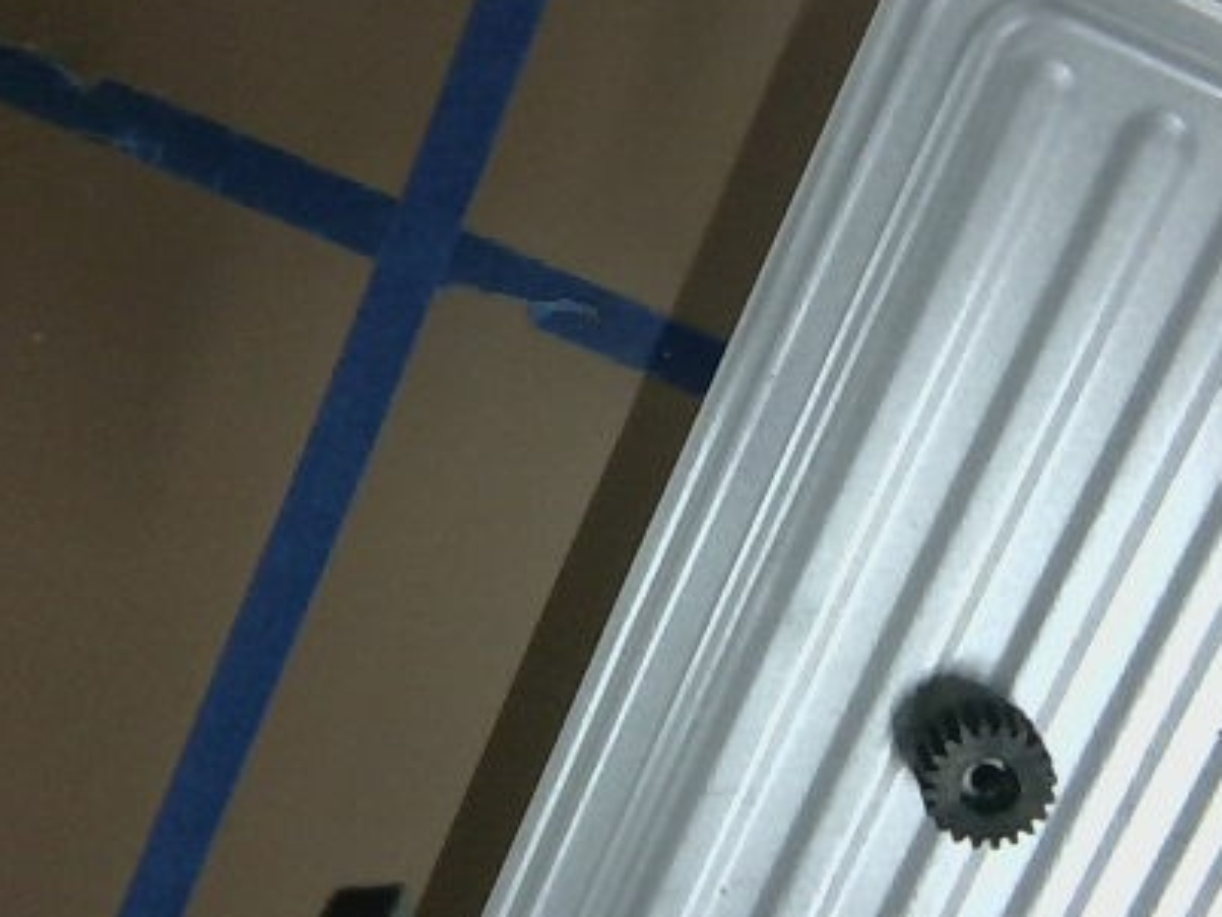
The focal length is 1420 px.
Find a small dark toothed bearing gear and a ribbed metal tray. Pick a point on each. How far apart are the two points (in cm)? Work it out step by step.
Small dark toothed bearing gear: pixel (982, 766), depth ≈ 22.9 cm
Ribbed metal tray: pixel (1205, 379), depth ≈ 22.4 cm
Offset across the image ≈ 7.1 cm
Depth offset = 22.9 - 22.4 = 0.5 cm
Total distance = √(offset across the image² + depth offset²) = √(7.1² + 0.5²) = 7.1 cm
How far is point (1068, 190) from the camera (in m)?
0.218
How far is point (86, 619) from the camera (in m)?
0.225
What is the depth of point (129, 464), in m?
0.221
